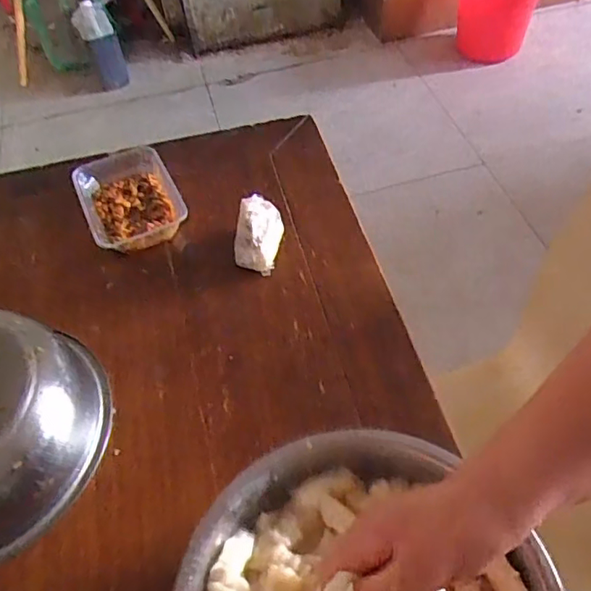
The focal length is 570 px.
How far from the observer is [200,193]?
2.429 feet

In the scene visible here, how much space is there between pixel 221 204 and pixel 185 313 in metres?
0.19

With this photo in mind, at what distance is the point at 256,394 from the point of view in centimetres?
57.0

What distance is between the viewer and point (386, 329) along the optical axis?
0.61m

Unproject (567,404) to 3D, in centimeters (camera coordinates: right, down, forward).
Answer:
(15.5, 6.2, 32.3)

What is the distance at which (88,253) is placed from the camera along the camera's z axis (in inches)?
27.87

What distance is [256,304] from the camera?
25.13 inches

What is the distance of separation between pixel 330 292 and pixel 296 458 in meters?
0.24

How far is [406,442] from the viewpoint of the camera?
1.460 ft

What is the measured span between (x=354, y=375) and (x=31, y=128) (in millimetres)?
1766

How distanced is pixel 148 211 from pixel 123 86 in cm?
149.9

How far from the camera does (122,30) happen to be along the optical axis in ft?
6.84

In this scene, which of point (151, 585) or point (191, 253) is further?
point (191, 253)

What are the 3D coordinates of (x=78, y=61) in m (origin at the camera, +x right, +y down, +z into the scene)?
(-0.819, -0.884, 2.139)

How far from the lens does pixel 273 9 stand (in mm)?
2039

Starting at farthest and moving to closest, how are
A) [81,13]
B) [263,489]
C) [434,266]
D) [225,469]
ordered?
1. [81,13]
2. [434,266]
3. [225,469]
4. [263,489]

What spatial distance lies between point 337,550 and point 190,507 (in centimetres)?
20.4

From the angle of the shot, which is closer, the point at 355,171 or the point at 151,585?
the point at 151,585

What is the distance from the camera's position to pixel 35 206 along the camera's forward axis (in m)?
0.76

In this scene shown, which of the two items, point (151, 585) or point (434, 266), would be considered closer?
point (151, 585)

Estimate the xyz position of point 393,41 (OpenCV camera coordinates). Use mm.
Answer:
(379, -981, 2190)

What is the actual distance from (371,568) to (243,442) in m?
0.23

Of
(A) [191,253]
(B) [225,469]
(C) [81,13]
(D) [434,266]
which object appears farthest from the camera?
(C) [81,13]
